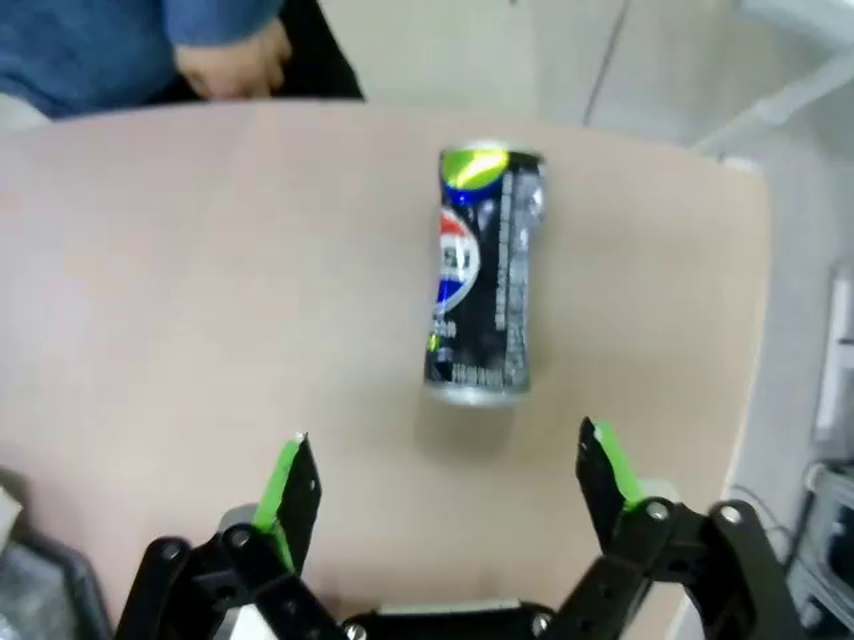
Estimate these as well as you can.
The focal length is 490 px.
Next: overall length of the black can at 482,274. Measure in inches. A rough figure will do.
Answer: 5
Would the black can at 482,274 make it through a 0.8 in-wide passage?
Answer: No.
